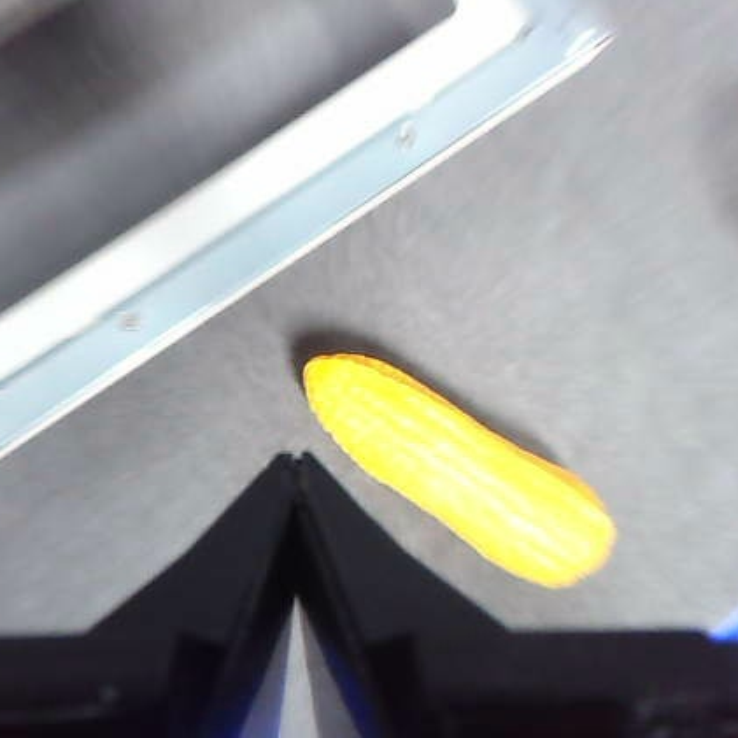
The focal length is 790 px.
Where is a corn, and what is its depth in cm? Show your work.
Pixel: (519, 509)
Opposite edges: (427, 511), (479, 423)
Size in pixels = sqrt((479 - 427)**2 + (511 - 423)**2) = 102 px
Real size ~ 3.9 cm
Depth = focal length * real size / size in pixels = 790 * 3.9 / 102 = 30.2 cm
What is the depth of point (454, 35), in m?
0.303
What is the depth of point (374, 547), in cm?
9.6
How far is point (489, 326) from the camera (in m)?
0.347
